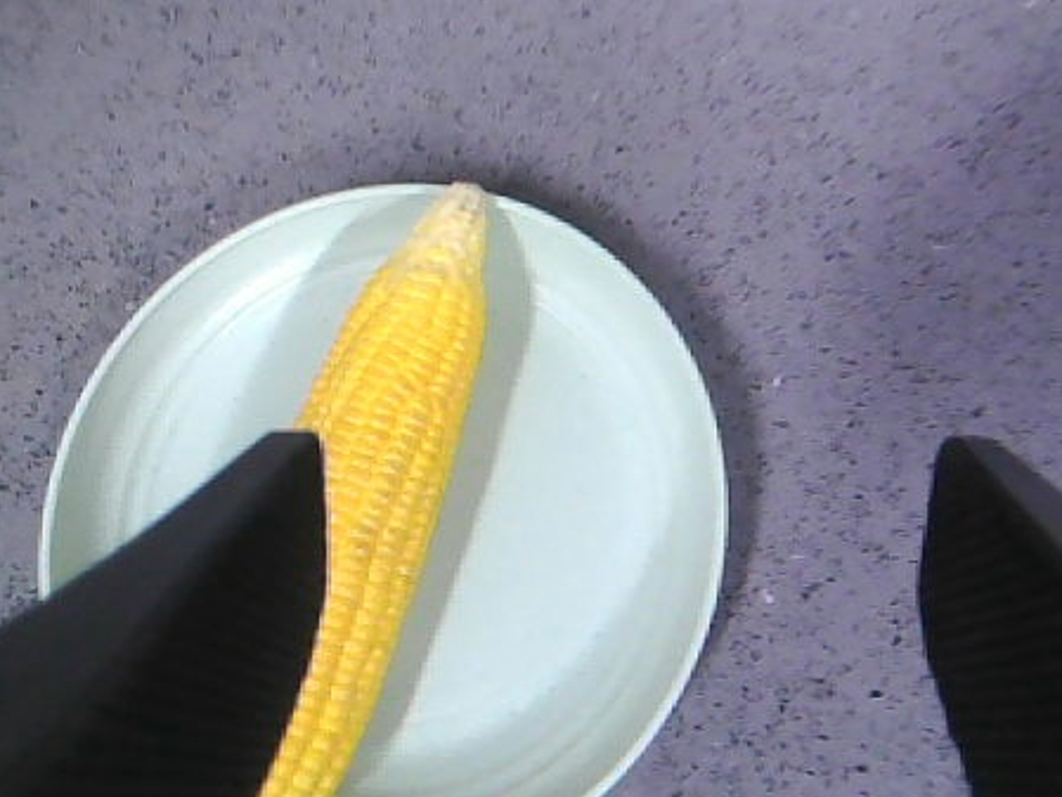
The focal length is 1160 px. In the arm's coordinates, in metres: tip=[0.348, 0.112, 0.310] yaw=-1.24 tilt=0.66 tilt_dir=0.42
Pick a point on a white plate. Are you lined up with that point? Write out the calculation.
White plate: pixel (557, 625)
Where the gripper would land if lowered straight down: (670, 560)
Offset right in the image ≈ -0.033 m
Offset up in the image ≈ -0.018 m
Image right, in the arm's axes = (cos(yaw), sin(yaw)) = (cos(-1.24), sin(-1.24)) = (0.325, -0.946)
Image up, in the arm's axes = (-sin(yaw), cos(yaw)) = (0.946, 0.325)
Move = offset right · image right + offset up · image up = -0.033 · (0.325, -0.946) + (-0.018) · (0.946, 0.325) = (-0.028, 0.025) m
Goal = tip + move = (0.348, 0.112) + (-0.028, 0.025) = (0.320, 0.137) m
Length of the move = √((-0.028)² + 0.025²) = 0.038 m
Lined up (within 0.02 m)? 0.038 ≥ 0.02, so no
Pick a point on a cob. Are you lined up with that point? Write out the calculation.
Cob: pixel (389, 400)
Where the gripper would land if lowered straight down: (670, 560)
Offset right in the image ≈ -0.078 m
Offset up in the image ≈ 0.041 m
Image right, in the arm's axes = (cos(yaw), sin(yaw)) = (cos(-1.24), sin(-1.24)) = (0.325, -0.946)
Image up, in the arm's axes = (-sin(yaw), cos(yaw)) = (0.946, 0.325)
Move = offset right · image right + offset up · image up = -0.078 · (0.325, -0.946) + 0.041 · (0.946, 0.325) = (0.013, 0.087) m
Goal = tip + move = (0.348, 0.112) + (0.013, 0.087) = (0.361, 0.199) m
Length of the move = √(0.013² + 0.087²) = 0.088 m
Lined up (within 0.02 m)? 0.088 ≥ 0.02, so no
